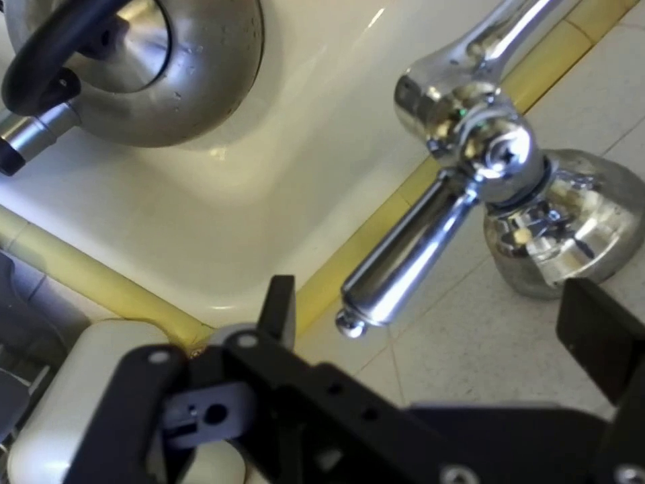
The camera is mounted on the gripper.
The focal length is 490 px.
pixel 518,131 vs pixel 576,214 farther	pixel 576,214
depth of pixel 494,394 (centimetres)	20.7
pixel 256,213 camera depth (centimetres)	49.3
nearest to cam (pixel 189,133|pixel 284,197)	pixel 189,133
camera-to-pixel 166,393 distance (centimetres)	9.8
